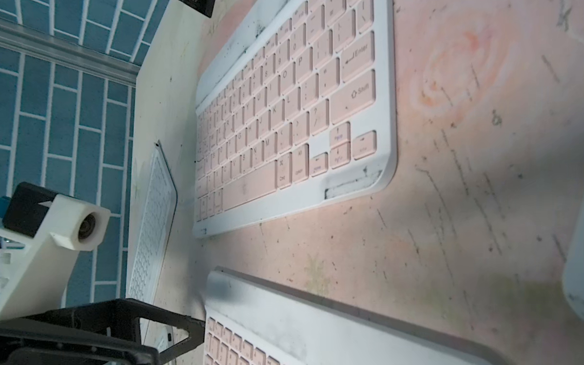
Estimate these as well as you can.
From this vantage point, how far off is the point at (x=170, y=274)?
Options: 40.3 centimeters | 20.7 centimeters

40.3 centimeters

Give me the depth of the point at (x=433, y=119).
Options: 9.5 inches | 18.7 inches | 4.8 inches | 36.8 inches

4.8 inches

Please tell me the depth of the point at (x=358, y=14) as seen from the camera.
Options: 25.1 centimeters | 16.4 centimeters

16.4 centimeters

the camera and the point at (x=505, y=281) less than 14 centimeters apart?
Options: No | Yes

Yes

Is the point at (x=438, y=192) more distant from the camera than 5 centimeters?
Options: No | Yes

Yes

